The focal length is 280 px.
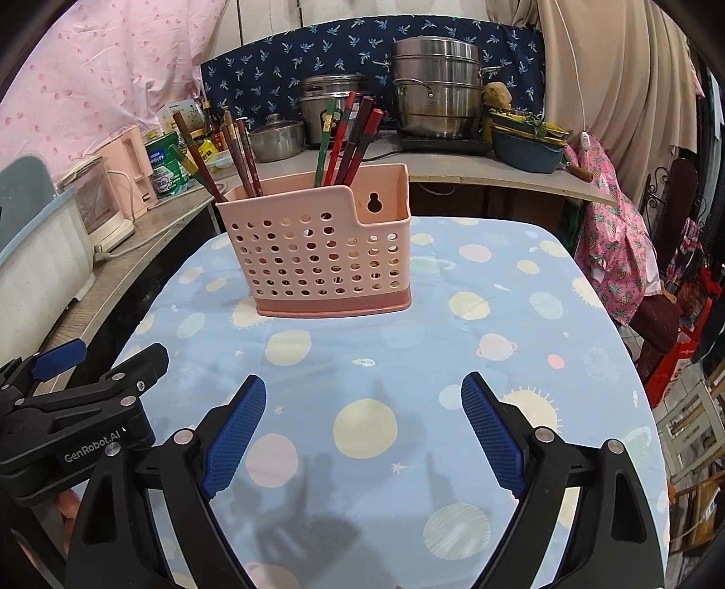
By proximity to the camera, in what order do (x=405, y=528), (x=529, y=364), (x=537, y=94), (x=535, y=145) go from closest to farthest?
(x=405, y=528), (x=529, y=364), (x=535, y=145), (x=537, y=94)

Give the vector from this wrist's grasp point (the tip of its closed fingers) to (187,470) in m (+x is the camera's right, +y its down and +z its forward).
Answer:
(-0.045, 0.005, -0.079)

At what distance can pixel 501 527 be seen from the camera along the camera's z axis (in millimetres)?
137

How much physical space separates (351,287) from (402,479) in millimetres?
188

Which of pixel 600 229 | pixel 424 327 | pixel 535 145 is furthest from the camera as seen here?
pixel 600 229

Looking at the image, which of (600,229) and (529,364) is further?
(600,229)

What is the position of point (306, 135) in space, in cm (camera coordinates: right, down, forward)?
(-19.5, -56.6, 80.5)

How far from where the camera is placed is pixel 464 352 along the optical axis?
0.258 meters

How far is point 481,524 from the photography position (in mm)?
143

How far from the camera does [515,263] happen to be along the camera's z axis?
14.03 inches

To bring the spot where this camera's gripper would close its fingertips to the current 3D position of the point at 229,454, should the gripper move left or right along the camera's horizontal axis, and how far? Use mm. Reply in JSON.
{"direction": "left", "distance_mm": 42}

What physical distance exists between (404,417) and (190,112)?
1331mm

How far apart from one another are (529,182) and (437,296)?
0.480 m

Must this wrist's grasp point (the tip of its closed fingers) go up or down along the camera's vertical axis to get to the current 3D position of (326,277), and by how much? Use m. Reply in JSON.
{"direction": "up", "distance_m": 0.063}

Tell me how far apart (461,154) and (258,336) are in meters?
0.751

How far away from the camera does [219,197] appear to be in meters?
0.232

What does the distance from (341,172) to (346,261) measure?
3.44 inches

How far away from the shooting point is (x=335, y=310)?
30.9 cm

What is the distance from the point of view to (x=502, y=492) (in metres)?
0.158

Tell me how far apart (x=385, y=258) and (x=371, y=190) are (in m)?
0.076

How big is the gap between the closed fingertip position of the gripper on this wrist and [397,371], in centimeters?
12.8

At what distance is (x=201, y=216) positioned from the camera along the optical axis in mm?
588

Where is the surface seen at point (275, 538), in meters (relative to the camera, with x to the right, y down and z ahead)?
(-0.067, 0.174, 0.148)

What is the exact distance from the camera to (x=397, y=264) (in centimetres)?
27.6

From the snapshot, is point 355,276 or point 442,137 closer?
point 355,276

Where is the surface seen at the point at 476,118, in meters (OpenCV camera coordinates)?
(0.334, -0.560, 0.658)

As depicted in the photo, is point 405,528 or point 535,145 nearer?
point 405,528
